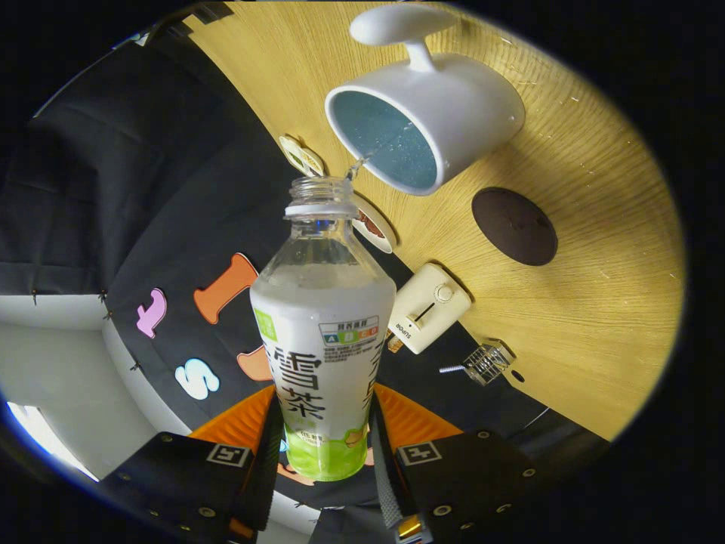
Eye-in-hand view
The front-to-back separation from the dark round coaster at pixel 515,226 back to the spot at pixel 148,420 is 91.8cm.
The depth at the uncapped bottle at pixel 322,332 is 8.1cm.
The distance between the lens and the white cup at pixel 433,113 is 6.4cm.
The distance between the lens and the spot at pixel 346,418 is 9.8cm.
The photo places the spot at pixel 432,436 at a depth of 8.1cm.
